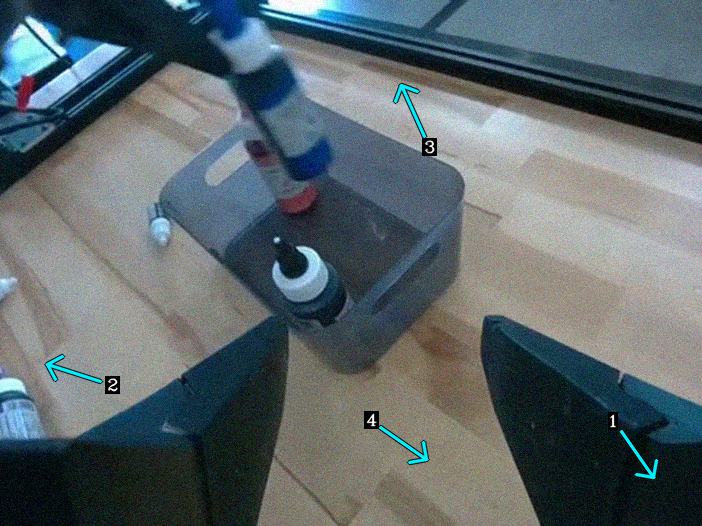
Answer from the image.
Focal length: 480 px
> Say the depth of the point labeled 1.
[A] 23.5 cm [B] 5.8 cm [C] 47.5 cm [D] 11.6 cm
[B] 5.8 cm
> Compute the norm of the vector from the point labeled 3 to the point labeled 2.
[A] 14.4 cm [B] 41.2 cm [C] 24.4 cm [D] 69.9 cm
[B] 41.2 cm
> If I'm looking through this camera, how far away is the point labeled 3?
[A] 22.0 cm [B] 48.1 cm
[B] 48.1 cm
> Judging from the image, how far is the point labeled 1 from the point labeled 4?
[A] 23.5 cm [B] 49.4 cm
[A] 23.5 cm
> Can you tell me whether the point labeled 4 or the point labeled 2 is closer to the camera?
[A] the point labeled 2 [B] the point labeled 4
[B] the point labeled 4
